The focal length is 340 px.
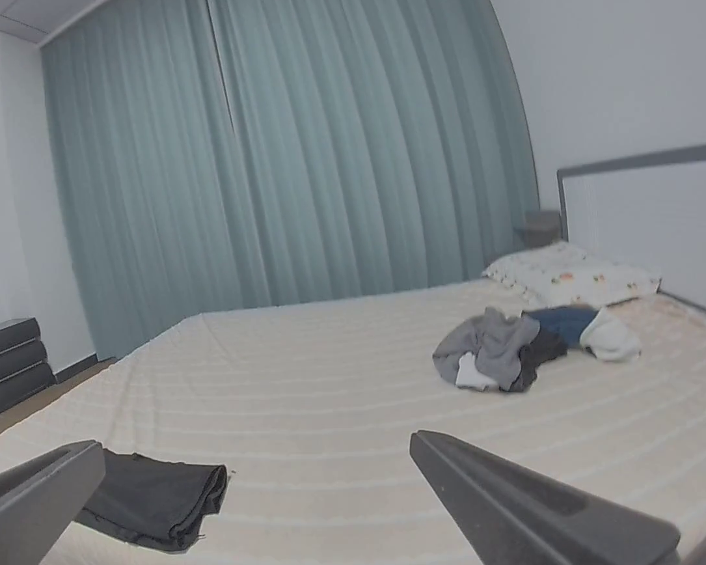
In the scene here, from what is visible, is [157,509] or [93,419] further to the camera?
[93,419]

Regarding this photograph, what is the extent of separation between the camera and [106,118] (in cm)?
186.2

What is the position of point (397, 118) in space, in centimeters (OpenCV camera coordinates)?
(28.7, -90.8, 183.6)

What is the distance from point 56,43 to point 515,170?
3.597m

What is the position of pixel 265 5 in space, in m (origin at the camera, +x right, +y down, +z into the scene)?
(-0.430, -1.728, 1.690)

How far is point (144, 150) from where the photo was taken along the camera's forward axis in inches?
75.27

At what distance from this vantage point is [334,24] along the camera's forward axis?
1.718m

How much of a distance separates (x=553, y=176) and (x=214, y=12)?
7.310 feet

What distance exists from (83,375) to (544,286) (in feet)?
9.343

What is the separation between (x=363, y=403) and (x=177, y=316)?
1.864 m

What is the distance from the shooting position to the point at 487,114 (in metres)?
1.815

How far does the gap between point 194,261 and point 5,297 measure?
5.384ft

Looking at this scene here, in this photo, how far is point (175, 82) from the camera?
71.26 inches

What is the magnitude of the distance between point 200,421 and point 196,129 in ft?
6.162

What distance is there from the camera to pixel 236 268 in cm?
205.6

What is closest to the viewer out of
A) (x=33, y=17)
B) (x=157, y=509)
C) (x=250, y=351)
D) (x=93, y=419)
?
(x=157, y=509)

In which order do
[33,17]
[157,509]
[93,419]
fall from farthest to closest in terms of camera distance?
[33,17]
[93,419]
[157,509]

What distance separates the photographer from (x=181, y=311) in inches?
83.92

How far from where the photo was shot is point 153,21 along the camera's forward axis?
1700 mm

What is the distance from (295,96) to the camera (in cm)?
182.6

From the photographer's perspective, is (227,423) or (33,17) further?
(33,17)

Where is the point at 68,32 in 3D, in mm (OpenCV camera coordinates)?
(-2170, -2126, 1693)

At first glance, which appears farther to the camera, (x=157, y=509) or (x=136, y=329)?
(x=136, y=329)
